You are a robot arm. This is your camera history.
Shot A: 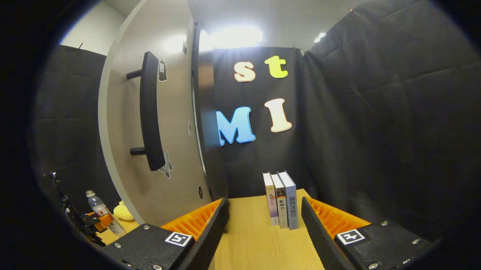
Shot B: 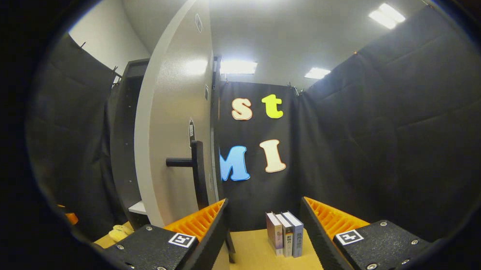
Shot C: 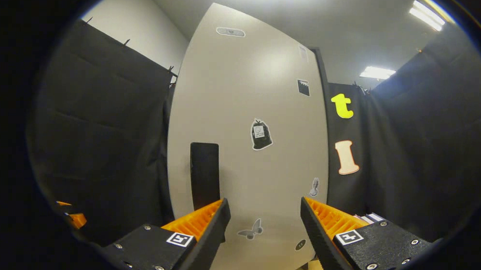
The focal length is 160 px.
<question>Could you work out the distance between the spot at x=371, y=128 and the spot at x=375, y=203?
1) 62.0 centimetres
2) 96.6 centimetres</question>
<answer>1) 62.0 centimetres</answer>
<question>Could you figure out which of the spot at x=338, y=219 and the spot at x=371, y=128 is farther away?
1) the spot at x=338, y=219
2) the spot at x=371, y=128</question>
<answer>2) the spot at x=371, y=128</answer>
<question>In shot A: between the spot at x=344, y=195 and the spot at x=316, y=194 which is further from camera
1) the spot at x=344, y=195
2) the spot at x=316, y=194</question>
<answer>2) the spot at x=316, y=194</answer>
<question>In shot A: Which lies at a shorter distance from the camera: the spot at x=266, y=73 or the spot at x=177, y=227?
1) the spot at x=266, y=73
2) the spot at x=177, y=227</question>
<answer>2) the spot at x=177, y=227</answer>
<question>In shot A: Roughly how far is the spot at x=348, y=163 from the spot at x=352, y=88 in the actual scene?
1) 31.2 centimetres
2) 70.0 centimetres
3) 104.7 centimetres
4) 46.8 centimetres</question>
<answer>4) 46.8 centimetres</answer>
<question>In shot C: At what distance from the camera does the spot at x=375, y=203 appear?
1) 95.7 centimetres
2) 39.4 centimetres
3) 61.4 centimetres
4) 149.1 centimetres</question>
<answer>3) 61.4 centimetres</answer>
